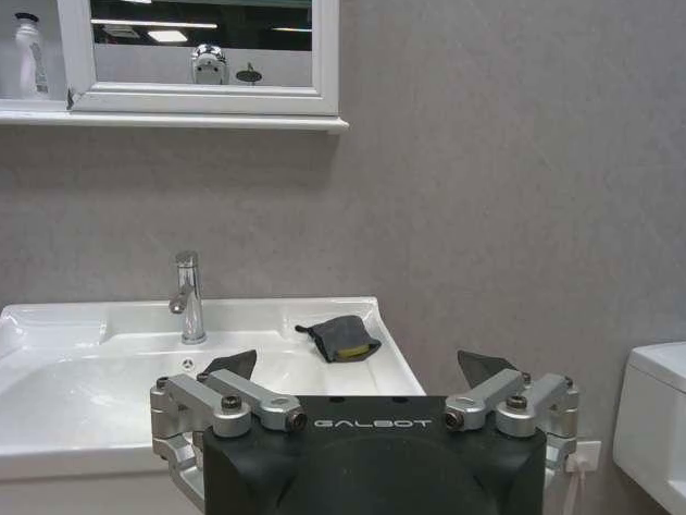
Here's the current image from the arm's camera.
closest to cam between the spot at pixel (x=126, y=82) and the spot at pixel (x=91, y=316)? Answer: spot at pixel (x=126, y=82)
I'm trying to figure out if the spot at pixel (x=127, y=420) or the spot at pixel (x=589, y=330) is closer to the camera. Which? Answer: spot at pixel (x=127, y=420)
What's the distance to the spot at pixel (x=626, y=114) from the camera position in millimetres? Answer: 960
